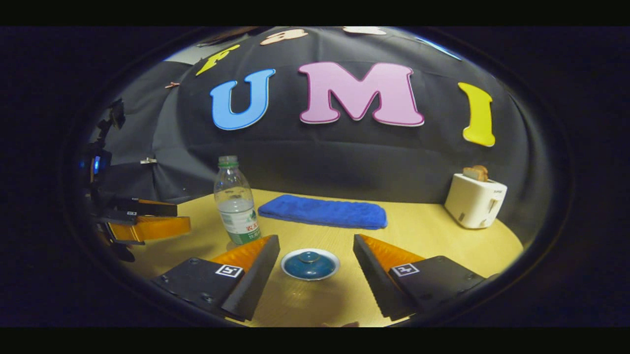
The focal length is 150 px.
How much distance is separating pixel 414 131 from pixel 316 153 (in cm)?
33.2

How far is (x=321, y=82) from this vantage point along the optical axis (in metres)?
0.336

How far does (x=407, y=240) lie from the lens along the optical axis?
0.269 metres

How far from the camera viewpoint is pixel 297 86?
1.185ft

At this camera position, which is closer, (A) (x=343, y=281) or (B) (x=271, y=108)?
(A) (x=343, y=281)

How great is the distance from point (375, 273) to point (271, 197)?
50.9 centimetres

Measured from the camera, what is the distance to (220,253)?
22.1 centimetres

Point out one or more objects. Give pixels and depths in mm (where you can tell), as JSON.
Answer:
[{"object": "lidded blue ceramic teacup", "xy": [309, 263], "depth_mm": 194}, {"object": "wooden tabletop", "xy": [433, 246]}]

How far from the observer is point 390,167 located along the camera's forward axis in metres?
0.417

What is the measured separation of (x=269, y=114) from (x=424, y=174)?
1.880 feet

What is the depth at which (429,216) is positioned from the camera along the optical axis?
0.357 metres

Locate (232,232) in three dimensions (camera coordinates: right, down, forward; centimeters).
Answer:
(-14.6, 8.6, 21.9)

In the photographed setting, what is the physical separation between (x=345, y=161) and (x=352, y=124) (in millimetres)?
134

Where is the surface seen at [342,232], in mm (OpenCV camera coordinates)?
(62, 115, 329)

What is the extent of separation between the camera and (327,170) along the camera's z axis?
48.5 centimetres

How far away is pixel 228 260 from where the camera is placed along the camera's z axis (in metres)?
0.083

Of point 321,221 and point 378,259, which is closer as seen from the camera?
point 378,259
